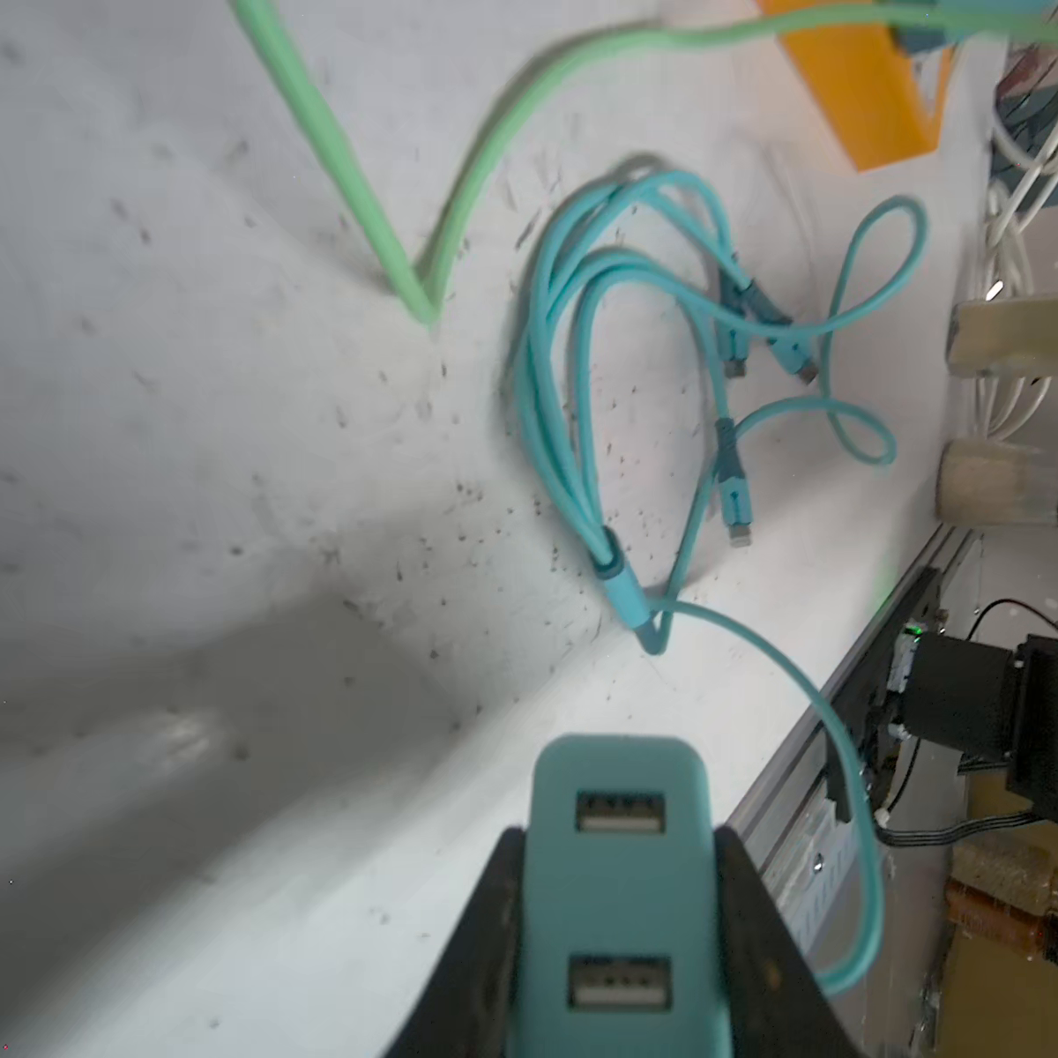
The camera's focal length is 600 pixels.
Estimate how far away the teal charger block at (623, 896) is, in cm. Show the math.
Physical size ≈ 2.5 cm
Edges: (523, 896), (717, 896)
Size in the image = 717 − 523 = 194 px
Depth = focal length × physical size ÷ size in the image = 600 × 2.5 ÷ 194 = 7.7 cm
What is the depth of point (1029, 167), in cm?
41.8
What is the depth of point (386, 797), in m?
0.12
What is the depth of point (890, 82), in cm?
21.4
